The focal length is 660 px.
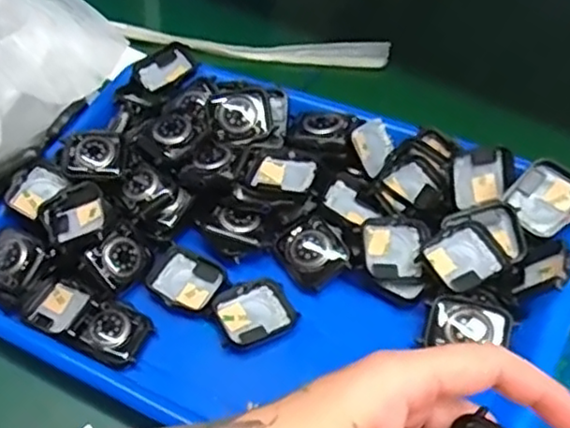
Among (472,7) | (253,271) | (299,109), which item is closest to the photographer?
(253,271)

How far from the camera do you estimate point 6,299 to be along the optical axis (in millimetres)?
376

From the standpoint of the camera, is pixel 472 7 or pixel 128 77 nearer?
pixel 128 77

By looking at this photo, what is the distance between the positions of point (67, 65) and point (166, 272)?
177mm

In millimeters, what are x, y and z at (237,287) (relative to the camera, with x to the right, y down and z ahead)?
(-30, 44, 389)

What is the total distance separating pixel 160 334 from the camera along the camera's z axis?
0.379 metres

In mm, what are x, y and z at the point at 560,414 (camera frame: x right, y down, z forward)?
(104, 78, 264)

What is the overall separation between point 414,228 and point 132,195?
17.3 cm

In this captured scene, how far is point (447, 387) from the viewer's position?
0.852ft

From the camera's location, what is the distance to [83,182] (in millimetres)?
406

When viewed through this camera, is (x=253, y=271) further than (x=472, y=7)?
No

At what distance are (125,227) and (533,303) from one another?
233 mm

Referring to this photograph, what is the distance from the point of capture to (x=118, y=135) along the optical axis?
42.6 centimetres

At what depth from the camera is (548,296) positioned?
1.213 feet

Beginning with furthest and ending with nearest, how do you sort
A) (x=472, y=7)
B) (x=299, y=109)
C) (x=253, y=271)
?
(x=472, y=7), (x=299, y=109), (x=253, y=271)

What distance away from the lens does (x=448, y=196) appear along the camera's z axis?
0.414 meters

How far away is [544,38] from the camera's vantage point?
1658 mm

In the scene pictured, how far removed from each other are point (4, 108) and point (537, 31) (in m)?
1.501

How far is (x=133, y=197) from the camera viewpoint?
0.410 metres

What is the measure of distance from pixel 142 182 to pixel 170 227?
0.110 ft

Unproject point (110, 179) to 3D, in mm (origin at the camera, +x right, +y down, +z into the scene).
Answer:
(-112, -22, 411)

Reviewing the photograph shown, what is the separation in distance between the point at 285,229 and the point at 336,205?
3.5cm
